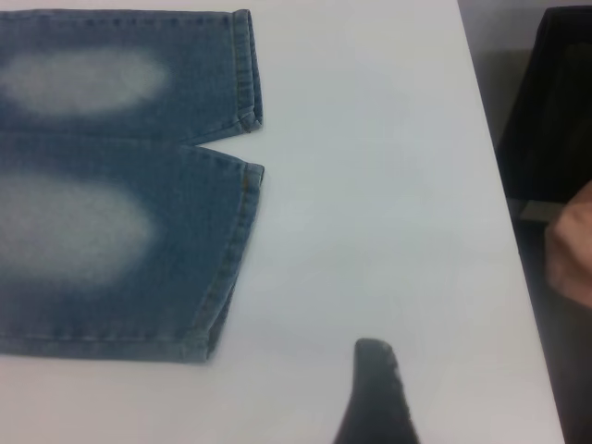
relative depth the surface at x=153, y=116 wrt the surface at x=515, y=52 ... -36cm.
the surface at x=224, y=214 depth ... 49cm.
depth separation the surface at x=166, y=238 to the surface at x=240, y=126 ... 8cm.
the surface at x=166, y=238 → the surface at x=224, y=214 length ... 5cm.
